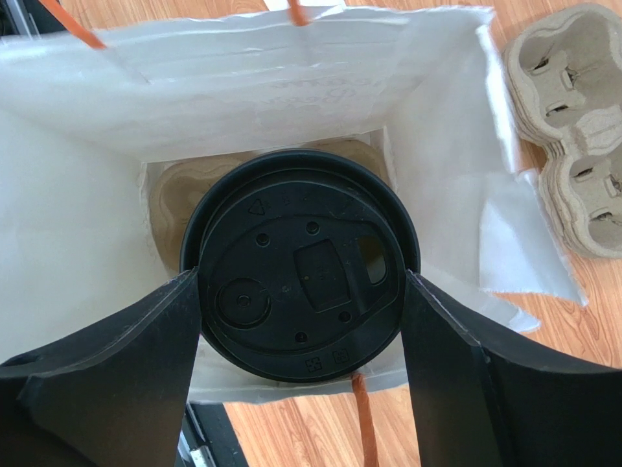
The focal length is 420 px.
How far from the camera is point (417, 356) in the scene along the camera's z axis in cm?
12.1

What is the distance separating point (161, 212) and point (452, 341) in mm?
322

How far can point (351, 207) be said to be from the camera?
13.8cm

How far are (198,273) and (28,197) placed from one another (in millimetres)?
121

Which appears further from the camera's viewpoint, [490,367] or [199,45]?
[199,45]

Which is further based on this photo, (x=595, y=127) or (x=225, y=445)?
(x=225, y=445)

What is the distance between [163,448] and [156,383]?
0.020 meters

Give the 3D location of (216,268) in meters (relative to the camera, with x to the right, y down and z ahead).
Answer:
(-0.032, 0.012, 0.140)

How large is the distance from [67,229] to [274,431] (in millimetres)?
297

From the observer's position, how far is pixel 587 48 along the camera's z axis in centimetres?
37.4

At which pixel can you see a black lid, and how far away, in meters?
[303,268], 0.141 meters

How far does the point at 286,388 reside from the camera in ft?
0.499

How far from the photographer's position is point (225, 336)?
0.477 feet

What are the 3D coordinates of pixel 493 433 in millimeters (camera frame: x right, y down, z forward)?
(32, 35, 74)

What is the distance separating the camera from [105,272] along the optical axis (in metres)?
0.268

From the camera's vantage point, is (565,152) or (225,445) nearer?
(565,152)

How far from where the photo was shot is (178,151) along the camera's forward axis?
0.332m

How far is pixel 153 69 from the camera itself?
7.34 inches
